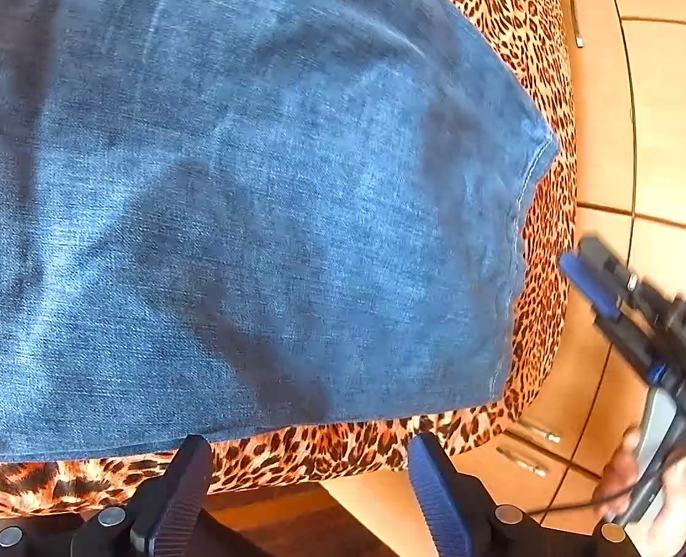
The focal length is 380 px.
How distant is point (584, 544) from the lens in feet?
0.179

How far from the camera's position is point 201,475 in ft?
0.278

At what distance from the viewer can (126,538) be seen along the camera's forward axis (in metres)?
0.052

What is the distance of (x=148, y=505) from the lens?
61 millimetres

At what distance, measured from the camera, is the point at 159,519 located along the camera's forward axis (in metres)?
0.058

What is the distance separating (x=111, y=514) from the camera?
0.056 meters

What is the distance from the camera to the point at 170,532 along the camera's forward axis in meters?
0.061
